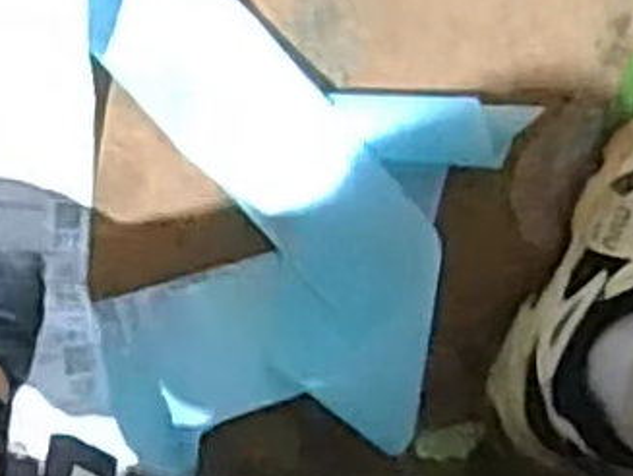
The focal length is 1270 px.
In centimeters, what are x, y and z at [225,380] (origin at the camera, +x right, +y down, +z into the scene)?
(-4.6, 7.3, 65.1)

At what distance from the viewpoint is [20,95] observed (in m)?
0.64

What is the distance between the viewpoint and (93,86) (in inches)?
25.31

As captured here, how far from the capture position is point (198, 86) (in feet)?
2.13

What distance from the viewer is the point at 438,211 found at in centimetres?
66.7

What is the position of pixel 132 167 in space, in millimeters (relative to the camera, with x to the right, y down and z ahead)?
(-97, -37, 677)

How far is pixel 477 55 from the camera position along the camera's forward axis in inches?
26.33

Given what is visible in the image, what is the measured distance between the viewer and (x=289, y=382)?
642 millimetres

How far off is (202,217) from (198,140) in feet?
0.15

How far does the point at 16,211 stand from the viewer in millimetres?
665

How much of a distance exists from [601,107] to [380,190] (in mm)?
134

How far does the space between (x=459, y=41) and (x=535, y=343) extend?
164 mm

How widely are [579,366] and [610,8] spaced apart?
19.9cm

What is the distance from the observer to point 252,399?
2.106 ft

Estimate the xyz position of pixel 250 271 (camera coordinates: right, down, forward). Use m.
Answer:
(-0.034, 0.018, 0.667)

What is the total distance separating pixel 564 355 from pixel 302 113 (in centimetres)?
17.9

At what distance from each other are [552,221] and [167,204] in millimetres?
206

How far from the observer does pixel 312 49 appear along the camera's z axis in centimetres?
66.2
